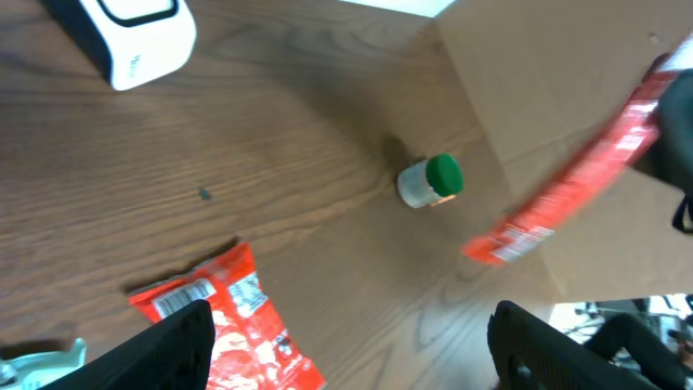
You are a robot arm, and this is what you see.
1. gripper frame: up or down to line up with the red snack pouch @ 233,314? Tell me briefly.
It's down in the gripper's frame.
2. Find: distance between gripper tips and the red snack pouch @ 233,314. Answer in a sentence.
The distance from the fingertips to the red snack pouch @ 233,314 is 0.240 m.
